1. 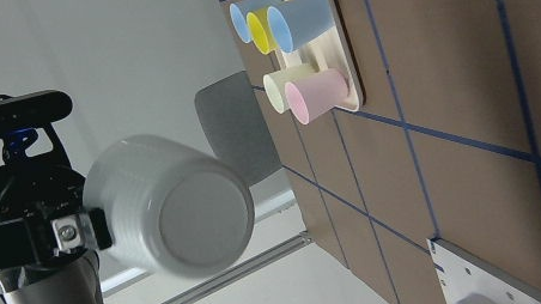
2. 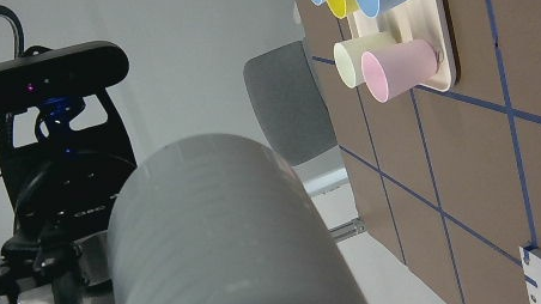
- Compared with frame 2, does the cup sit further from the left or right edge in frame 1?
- Right.
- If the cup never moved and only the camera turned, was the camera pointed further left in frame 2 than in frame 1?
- Yes.
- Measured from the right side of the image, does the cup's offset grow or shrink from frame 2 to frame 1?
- Grow.
